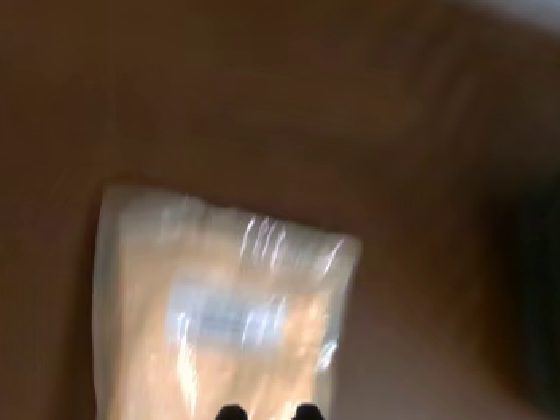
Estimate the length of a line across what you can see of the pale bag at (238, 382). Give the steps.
Real size ≈ 14.4 cm
Endpoints: (93, 361), (331, 396)
Apparent size = √((331 − 93)² + (396 − 361)²) = 241 px
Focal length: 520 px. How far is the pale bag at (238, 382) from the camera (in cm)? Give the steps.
Depth = focal length × real size / apparent size = 520 × 14.4 / 241 = 31.1 cm
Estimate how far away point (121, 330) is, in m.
0.268
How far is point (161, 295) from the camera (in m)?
0.280
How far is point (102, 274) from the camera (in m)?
0.270
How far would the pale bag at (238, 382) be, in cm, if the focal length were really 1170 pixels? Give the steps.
Depth = focal length × real size / apparent size = 1170 × 14.4 / 241 = 69.9 cm
